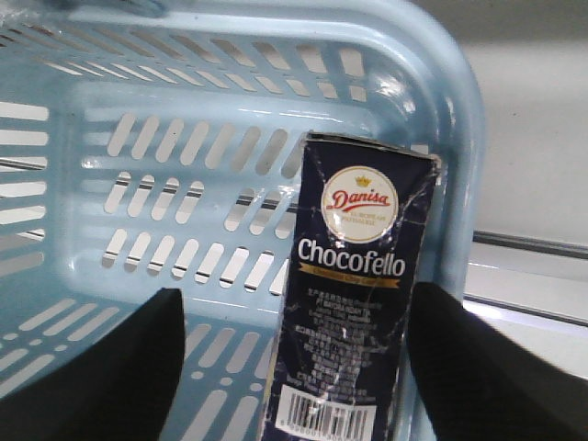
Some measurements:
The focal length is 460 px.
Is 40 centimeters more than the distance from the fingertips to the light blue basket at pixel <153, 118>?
yep
